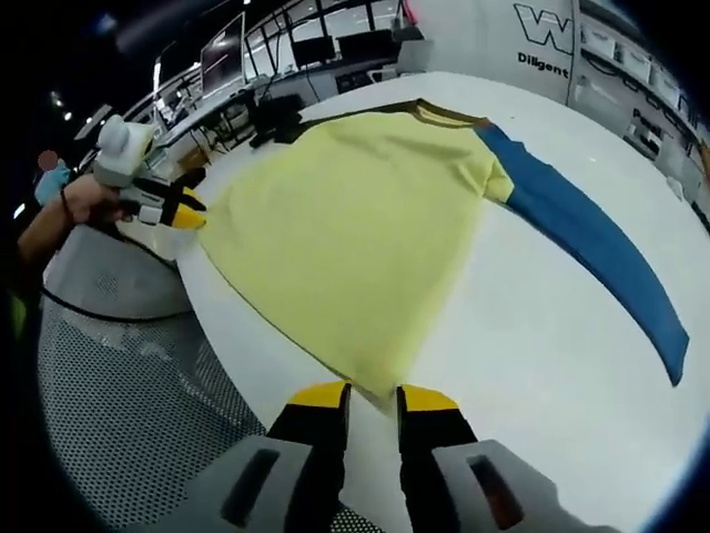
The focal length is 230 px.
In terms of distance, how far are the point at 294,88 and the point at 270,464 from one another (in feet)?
8.771

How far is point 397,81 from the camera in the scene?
0.580 meters

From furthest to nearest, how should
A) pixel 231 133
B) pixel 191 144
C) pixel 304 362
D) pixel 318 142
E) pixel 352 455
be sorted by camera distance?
pixel 231 133 > pixel 191 144 > pixel 318 142 > pixel 304 362 > pixel 352 455

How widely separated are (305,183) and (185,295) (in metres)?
0.189

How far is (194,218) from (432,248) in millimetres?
278

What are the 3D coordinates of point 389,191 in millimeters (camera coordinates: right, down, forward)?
(20, -83, 214)

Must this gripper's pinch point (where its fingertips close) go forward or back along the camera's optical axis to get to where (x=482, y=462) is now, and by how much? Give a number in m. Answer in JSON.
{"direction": "back", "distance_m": 0.080}

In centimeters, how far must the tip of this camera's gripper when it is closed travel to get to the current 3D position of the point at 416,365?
1.7

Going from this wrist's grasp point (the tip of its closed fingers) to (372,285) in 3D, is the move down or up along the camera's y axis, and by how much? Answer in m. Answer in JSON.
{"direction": "up", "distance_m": 0.050}

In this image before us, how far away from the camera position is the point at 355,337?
0.143 meters

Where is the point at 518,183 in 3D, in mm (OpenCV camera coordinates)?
(160, -101, 199)

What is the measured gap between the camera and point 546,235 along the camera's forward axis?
0.165 meters

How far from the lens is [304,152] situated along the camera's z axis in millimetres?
291

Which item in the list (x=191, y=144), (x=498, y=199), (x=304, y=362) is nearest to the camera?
(x=304, y=362)

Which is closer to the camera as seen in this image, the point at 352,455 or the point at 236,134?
the point at 352,455

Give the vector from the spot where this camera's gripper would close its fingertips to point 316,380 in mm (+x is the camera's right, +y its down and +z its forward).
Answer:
(-43, 8, 5)

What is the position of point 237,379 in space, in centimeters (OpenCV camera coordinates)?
(-9.3, 7.2, 13.7)

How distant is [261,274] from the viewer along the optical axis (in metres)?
0.184

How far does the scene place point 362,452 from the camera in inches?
4.13

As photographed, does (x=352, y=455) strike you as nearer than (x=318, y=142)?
Yes

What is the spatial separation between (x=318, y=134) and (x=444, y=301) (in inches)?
12.28

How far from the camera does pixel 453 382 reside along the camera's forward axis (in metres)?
0.120

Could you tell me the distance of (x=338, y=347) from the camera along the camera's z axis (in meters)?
0.141

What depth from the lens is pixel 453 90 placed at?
464 mm

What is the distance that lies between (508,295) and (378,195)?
0.144 m

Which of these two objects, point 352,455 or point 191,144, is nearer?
point 352,455

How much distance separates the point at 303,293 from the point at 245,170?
0.916 feet
